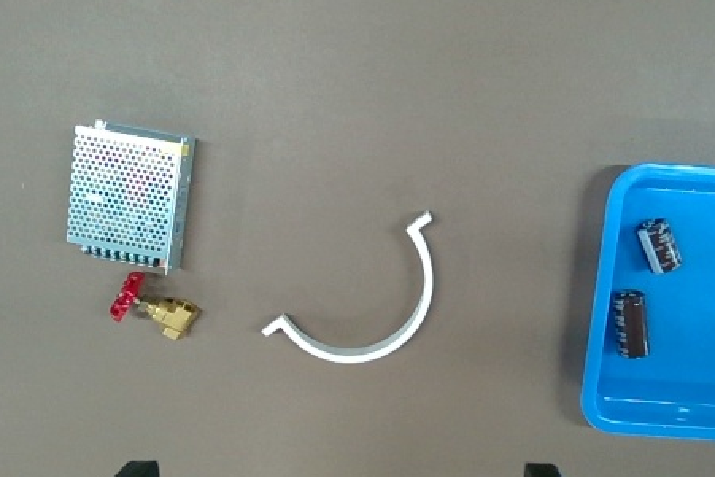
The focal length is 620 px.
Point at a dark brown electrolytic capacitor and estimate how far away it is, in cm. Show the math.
Location: (626, 304)
Edges: (627, 292), (634, 356)
Size in the image = √((634 − 627)² + (356 − 292)²) = 64 px
Physical size ≈ 6.4 cm
Distance from the camera = focal length × physical size ÷ size in the image = 620 × 6.4 ÷ 64 = 62.0 cm
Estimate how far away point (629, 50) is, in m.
0.565
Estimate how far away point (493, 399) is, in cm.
63.1
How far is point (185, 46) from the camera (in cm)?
57.4
